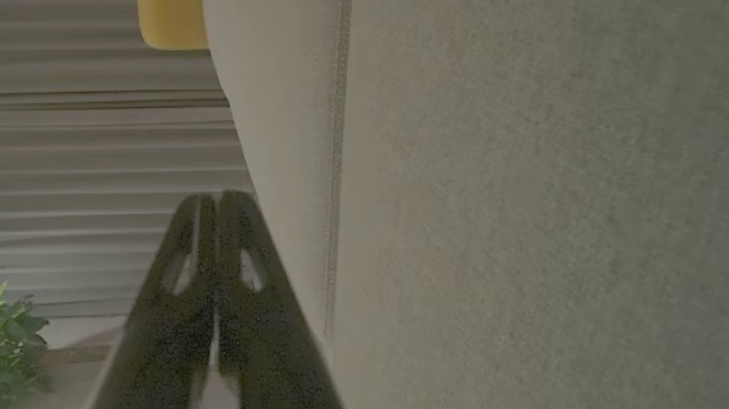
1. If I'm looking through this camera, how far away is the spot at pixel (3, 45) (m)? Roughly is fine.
3.41 m
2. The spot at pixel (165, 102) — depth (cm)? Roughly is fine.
379 cm
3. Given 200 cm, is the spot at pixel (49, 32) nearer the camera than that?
nope
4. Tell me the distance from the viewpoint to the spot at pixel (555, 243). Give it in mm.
209 mm
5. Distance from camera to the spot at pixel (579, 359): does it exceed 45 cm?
nope
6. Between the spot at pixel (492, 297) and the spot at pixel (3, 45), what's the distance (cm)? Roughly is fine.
399 cm
